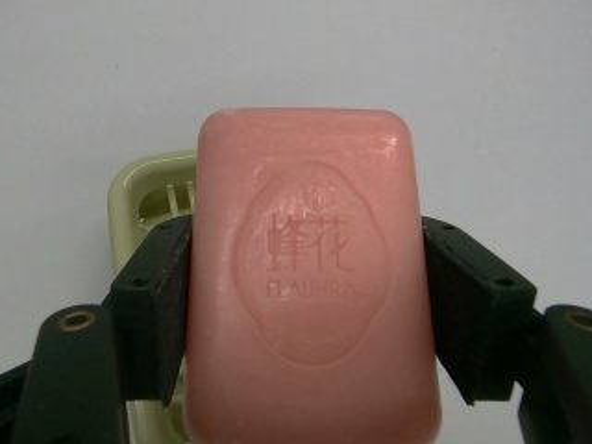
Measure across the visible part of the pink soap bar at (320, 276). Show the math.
Actual span ≈ 4.8 cm
Edge pixels: (191, 276), (424, 276)
Span in pixels = 424 − 191 = 233 px
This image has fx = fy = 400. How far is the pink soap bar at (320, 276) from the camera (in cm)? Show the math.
Depth = focal length × actual span ÷ span in pixels = 400 × 4.8 ÷ 233 = 8.2 cm
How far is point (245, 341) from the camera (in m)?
0.077
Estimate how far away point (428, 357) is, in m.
0.080
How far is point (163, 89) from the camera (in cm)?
22.6
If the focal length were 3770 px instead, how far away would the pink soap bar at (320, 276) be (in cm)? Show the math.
Depth = focal length × actual span ÷ span in pixels = 3770 × 4.8 ÷ 233 = 77.7 cm
